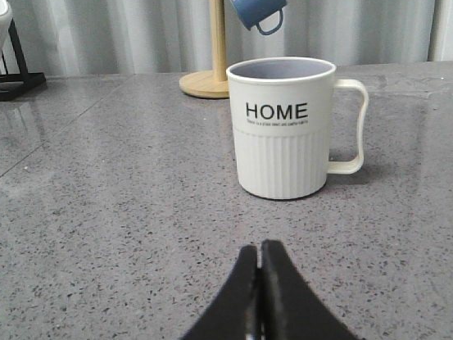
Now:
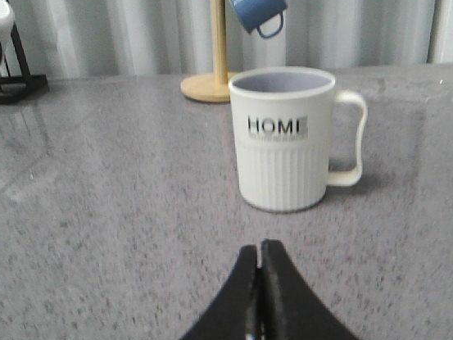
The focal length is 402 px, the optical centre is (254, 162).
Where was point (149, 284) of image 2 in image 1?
[143, 269]
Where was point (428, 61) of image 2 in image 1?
[428, 60]
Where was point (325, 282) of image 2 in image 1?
[326, 266]
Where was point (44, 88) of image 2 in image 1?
[42, 86]
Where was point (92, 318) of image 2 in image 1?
[82, 301]
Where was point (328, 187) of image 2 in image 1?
[328, 175]
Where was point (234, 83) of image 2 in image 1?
[232, 71]
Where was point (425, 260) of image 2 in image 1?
[430, 245]
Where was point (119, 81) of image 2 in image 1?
[118, 79]
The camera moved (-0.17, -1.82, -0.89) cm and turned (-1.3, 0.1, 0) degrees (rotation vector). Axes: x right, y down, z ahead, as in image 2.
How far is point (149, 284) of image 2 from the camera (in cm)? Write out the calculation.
Match in image 1: (143, 269)
Lens distortion: small
Corrected for the turn = (143, 269) rotated by (1.3, -0.1, 0) degrees = (143, 259)
Shift in y = 259 − 284 = -25 px
Pixels from centre = 259 − 162 = 97 px
Depth = (focal length × move down − pixels from centre × move ahead) ÷ shift = (402 × (-1.82) − 97 × (-0.89)) ÷ (-25) = (-731.64 − (-86.33)) ÷ (-25) = -645.31 ÷ (-25) = 25.8 cm
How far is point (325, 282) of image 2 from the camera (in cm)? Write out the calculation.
Match in image 1: (326, 266)
Lens distortion: small
Corrected for the turn = (326, 266) rotated by (1.3, -0.1, 0) degrees = (325, 256)
Shift in y = 256 − 282 = -26 px
Pixels from centre = 256 − 162 = 94 px
Depth = (focal length × move down − pixels from centre × move ahead) ÷ shift = (402 × (-1.82) − 94 × (-0.89)) ÷ (-26) = (-731.64 − (-83.66)) ÷ (-26) = -647.98 ÷ (-26) = 24.9 cm
